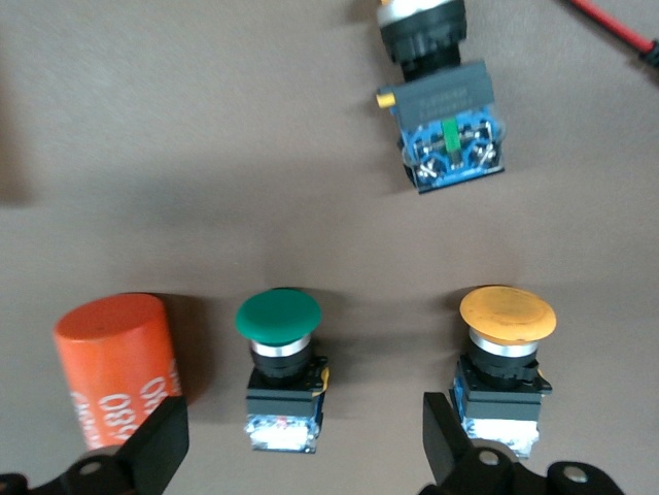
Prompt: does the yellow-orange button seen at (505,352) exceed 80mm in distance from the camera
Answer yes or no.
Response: Yes.

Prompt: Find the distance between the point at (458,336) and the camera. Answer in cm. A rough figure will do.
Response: 20

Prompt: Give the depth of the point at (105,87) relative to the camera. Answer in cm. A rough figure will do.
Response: 17

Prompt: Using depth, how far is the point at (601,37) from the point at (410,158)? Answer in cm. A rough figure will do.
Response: 9

